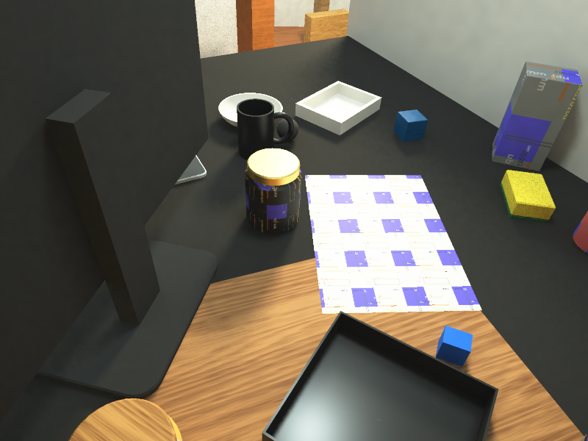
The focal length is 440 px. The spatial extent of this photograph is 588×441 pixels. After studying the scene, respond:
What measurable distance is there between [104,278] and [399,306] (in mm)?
360

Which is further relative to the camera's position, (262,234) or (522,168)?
(522,168)

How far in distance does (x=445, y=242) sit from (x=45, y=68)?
555mm

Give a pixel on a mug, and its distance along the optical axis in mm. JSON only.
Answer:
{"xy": [259, 126], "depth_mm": 760}

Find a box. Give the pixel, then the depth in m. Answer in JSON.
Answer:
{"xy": [535, 115], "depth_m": 0.762}

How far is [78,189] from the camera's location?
39.4 centimetres

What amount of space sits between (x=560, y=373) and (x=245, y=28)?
216.5cm

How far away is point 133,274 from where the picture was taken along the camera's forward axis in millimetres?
487

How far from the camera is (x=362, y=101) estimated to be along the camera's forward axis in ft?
3.239

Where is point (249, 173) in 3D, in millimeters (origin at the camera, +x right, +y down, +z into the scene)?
(-62, -66, 612)

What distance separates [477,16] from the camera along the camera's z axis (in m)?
0.908

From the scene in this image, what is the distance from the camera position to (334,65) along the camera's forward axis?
3.771 feet

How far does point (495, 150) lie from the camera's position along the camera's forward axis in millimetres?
840

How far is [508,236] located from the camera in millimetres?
686

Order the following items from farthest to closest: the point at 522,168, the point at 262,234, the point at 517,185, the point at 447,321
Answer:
the point at 522,168
the point at 517,185
the point at 262,234
the point at 447,321

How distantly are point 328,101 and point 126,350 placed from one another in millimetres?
697

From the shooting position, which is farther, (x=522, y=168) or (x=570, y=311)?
(x=522, y=168)

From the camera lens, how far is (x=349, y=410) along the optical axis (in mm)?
467

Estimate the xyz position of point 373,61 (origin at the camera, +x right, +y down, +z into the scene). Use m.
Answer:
(0.213, -0.425, 1.179)

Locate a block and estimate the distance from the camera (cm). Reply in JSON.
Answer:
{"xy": [454, 346], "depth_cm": 49.7}
